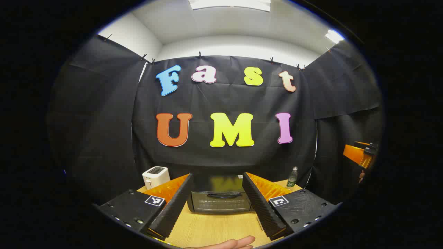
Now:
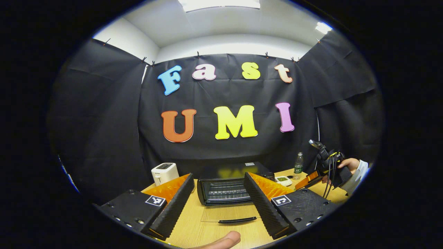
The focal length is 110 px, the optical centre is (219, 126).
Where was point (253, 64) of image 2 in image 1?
[256, 69]
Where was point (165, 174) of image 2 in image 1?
[156, 179]
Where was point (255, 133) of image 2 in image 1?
[251, 143]
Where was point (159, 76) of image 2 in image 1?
[157, 76]
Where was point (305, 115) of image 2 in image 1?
[304, 127]
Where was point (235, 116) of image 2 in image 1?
[232, 124]
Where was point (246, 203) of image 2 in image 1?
[234, 213]
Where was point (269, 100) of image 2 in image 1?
[270, 109]
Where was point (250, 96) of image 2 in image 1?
[250, 104]
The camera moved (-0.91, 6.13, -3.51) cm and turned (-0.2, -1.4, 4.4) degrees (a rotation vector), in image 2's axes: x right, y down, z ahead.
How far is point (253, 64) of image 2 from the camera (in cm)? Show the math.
In image 1: (256, 69)
Lens distortion: too large to triangulate
Depth: about 96.6 cm
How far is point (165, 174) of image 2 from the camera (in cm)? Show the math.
In image 1: (156, 179)
Lens distortion: too large to triangulate
Depth: about 55.0 cm
